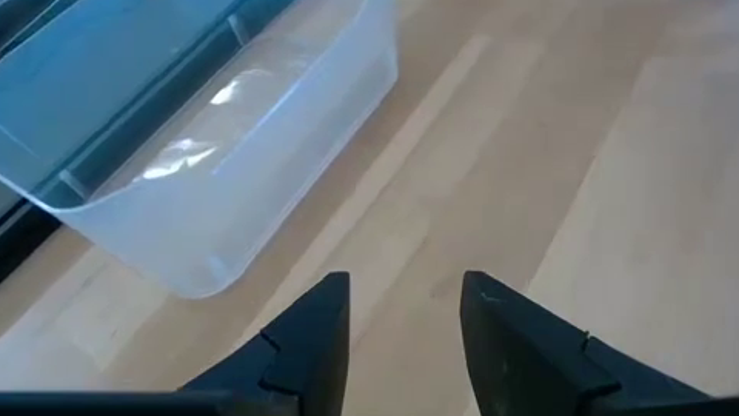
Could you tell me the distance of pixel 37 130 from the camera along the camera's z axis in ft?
0.85

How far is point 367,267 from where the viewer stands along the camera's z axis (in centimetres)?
22.0

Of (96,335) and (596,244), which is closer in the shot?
(596,244)

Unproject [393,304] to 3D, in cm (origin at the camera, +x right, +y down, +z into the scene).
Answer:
(1.0, 4.0, 20.7)

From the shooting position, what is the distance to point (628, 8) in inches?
11.25

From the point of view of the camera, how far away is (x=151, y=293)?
237 millimetres

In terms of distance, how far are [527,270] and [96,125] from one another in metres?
0.25

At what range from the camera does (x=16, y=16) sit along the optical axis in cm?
262.9

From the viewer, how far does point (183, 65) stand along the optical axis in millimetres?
316

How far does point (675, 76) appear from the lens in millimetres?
248

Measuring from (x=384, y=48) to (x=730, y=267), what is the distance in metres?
0.18

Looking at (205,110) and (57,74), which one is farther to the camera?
(205,110)

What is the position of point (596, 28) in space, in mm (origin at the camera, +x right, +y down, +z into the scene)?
(127, -100, 282)

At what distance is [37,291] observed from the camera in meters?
0.25

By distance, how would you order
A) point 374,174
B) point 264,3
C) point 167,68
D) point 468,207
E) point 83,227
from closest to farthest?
point 83,227, point 468,207, point 374,174, point 167,68, point 264,3

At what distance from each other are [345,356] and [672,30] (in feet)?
0.88

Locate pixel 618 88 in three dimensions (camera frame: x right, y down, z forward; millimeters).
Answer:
(124, -60, 251)

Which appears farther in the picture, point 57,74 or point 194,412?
point 57,74

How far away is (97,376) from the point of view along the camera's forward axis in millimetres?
216

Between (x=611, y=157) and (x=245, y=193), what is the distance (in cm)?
16.4

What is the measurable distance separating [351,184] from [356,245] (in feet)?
0.12

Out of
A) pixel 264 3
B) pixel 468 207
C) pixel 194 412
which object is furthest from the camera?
pixel 264 3

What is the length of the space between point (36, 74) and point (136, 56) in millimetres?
58
